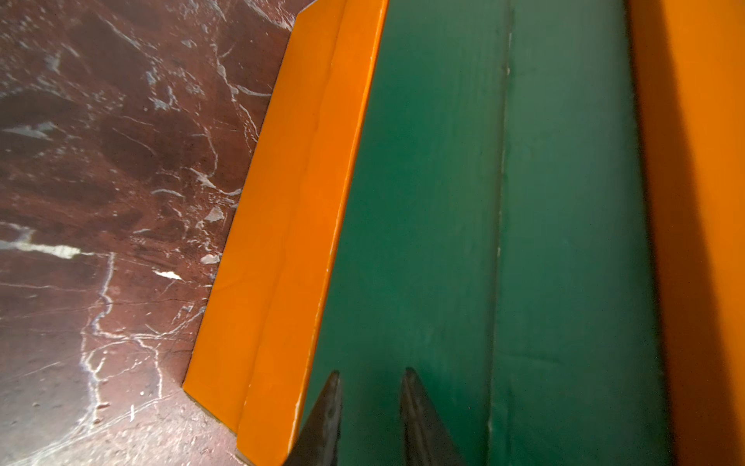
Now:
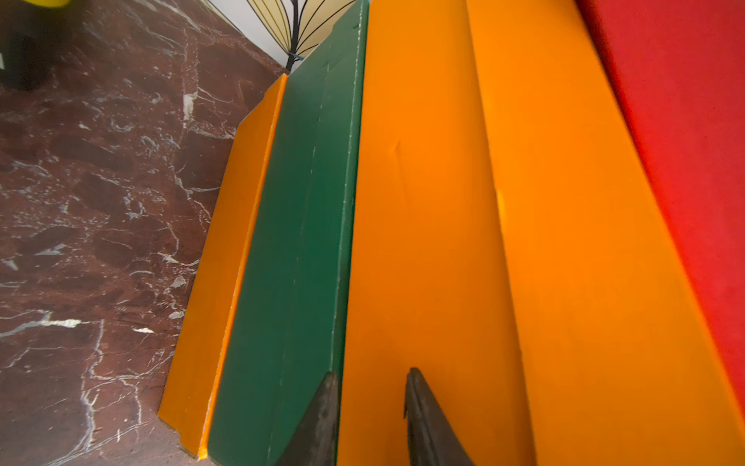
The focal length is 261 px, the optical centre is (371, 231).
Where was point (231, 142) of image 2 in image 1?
[287, 35]
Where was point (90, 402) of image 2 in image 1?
[93, 368]
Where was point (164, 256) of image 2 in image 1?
[199, 176]
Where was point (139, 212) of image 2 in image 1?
[167, 102]
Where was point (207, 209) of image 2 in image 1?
[254, 121]
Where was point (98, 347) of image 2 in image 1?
[105, 292]
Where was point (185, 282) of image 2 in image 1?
[223, 217]
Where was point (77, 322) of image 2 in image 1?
[74, 251]
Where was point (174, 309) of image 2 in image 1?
[207, 251]
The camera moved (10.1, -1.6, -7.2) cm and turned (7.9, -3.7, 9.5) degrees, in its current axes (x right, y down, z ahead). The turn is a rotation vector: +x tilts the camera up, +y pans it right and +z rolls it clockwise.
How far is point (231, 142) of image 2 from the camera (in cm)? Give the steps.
In image 1: (287, 35)
Lens distortion: small, but non-square pixels can throw off triangulation
Depth by eye ≈ 35.7 cm
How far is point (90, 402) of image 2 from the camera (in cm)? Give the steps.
In image 1: (93, 368)
Lens distortion: small, but non-square pixels can throw off triangulation
Depth by eye ≈ 21.5 cm
